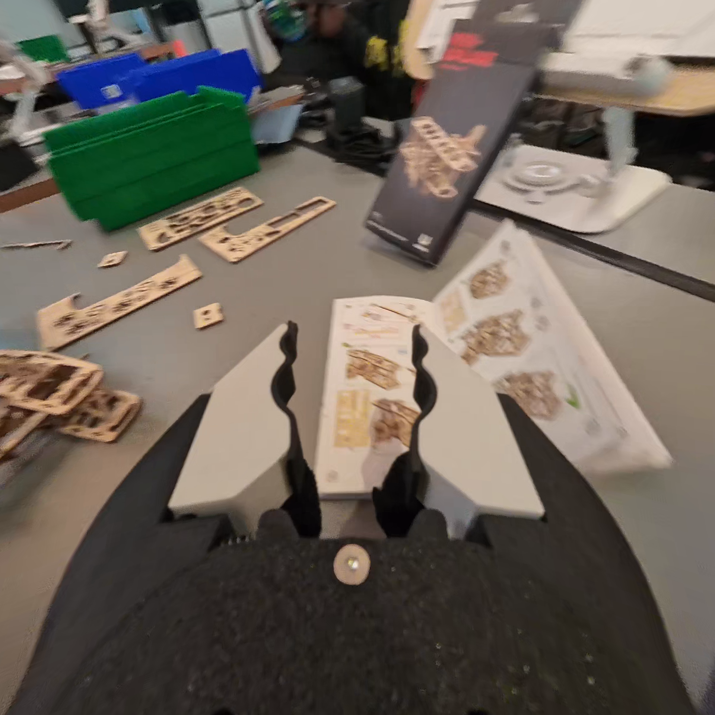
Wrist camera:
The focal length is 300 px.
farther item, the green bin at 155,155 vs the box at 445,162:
The green bin
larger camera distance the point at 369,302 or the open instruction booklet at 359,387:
The point at 369,302
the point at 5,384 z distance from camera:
8 inches
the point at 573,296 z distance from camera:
10 inches
